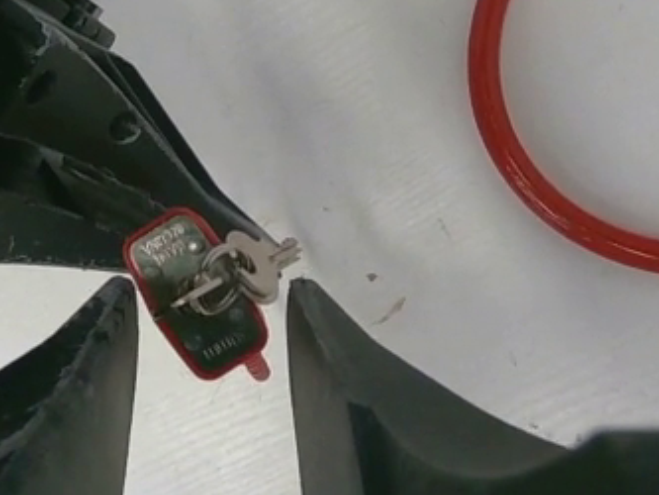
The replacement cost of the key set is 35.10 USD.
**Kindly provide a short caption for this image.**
A dark gripper hovers near a red-rimmed object with small keys, beside a red ring.

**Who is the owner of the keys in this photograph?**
The photograph cannot tell.

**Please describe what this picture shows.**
Dark gripper fingers are positioned around a red-edged, dark object with small metal keys on a ring, above a whitish surface on which part of a red ring is also visible.

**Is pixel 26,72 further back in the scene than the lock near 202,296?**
No.

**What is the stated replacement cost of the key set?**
The stated replacement cost is 35.10 USD.

